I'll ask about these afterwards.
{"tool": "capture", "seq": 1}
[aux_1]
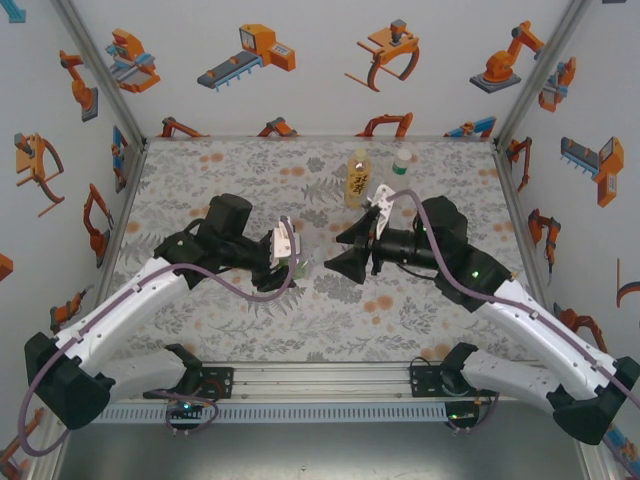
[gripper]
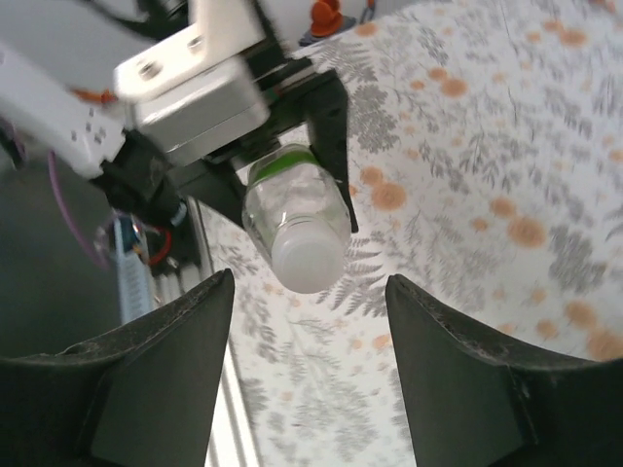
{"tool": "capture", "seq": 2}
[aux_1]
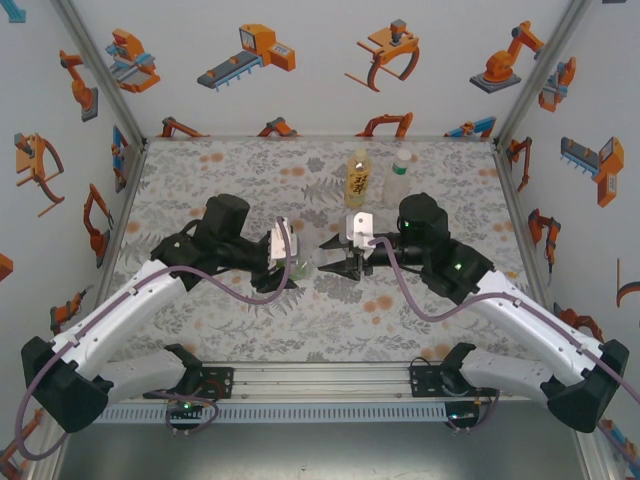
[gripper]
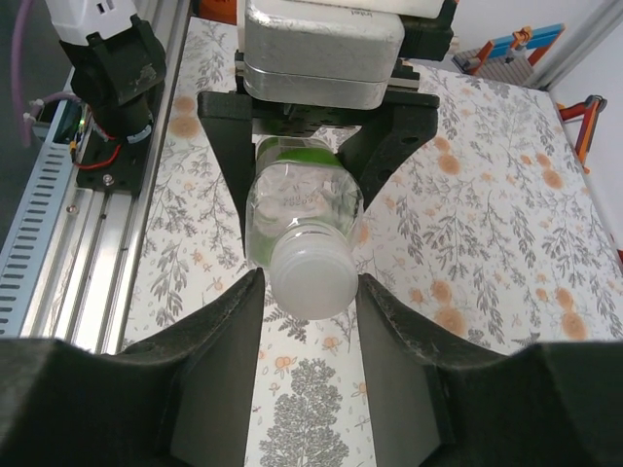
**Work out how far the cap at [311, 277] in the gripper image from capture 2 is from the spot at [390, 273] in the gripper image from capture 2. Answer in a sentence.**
The estimated distance from the spot at [390, 273] in the gripper image from capture 2 to the cap at [311, 277] in the gripper image from capture 2 is 37.2 cm.

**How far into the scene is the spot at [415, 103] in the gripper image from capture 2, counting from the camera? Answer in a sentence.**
The spot at [415, 103] in the gripper image from capture 2 has a depth from the camera of 16.2 cm.

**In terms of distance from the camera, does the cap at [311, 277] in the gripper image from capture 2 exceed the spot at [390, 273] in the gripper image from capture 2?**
No.

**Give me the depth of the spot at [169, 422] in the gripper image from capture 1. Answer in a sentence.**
The estimated depth of the spot at [169, 422] in the gripper image from capture 1 from the camera is 8.5 cm.

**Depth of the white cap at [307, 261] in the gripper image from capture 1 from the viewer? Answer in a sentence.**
Relative to the camera, the white cap at [307, 261] in the gripper image from capture 1 sits at a depth of 17.2 cm.

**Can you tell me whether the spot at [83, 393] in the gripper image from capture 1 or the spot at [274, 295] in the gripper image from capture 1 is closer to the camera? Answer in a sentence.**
Measured from the camera, the closer of the spot at [83, 393] in the gripper image from capture 1 and the spot at [274, 295] in the gripper image from capture 1 is the spot at [83, 393] in the gripper image from capture 1.

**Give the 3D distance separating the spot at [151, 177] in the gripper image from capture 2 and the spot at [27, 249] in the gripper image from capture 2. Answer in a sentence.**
The Euclidean distance from the spot at [151, 177] in the gripper image from capture 2 to the spot at [27, 249] in the gripper image from capture 2 measures 15.2 cm.

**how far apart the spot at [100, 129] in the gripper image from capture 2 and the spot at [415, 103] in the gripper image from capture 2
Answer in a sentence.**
The segment joining the spot at [100, 129] in the gripper image from capture 2 and the spot at [415, 103] in the gripper image from capture 2 has a length of 43.3 cm.

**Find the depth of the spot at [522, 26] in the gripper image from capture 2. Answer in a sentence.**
The camera sees the spot at [522, 26] in the gripper image from capture 2 at a depth of 72.7 cm.

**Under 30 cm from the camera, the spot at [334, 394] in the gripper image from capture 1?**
No.

